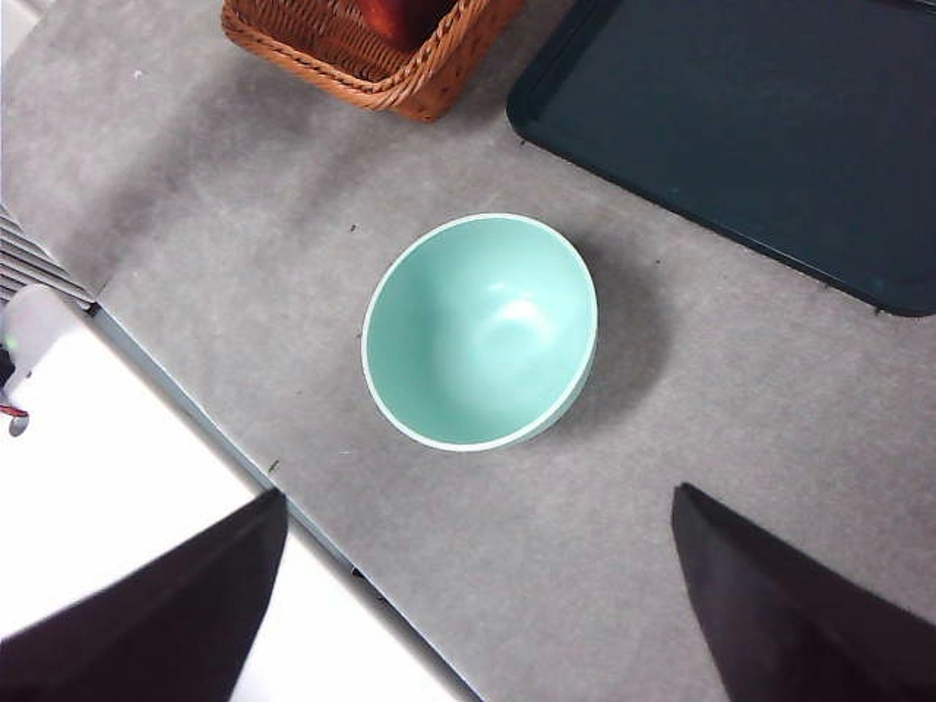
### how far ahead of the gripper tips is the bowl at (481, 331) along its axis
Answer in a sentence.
The remaining forward travel before the fingers are even with the bowl at (481, 331) is 0.241 meters.

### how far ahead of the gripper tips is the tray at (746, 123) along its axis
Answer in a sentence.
The remaining forward travel before the fingers are even with the tray at (746, 123) is 0.269 meters.

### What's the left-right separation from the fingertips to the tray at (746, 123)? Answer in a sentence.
Lining my fingers up with the tray at (746, 123) takes a sideways move of 0.142 meters right.

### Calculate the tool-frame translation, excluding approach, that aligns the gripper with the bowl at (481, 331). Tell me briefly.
Shift 0.001 meters right and 0.051 meters down.

